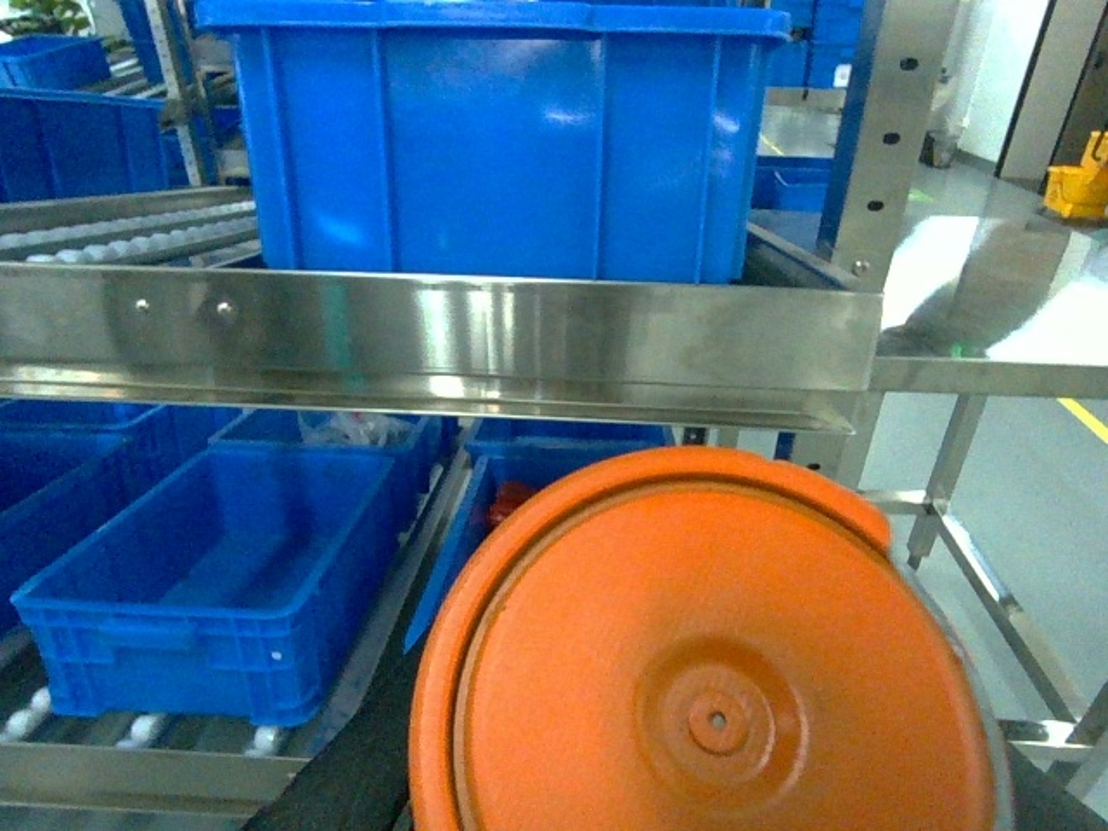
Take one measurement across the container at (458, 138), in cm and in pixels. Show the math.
Physical span ≈ 31.7 cm
Edge pixels: (245, 134), (756, 145)
Apparent span = √((756 - 245)² + (145 - 134)²) = 511 px
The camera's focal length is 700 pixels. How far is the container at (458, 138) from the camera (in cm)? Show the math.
Depth = focal length × physical span / apparent span = 700 × 31.7 / 511 = 43.4 cm
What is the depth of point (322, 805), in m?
0.067
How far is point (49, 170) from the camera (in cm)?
102.1
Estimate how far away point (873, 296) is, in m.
0.448
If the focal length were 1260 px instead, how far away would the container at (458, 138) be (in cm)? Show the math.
Depth = focal length × physical span / apparent span = 1260 × 31.7 / 511 = 78.2 cm
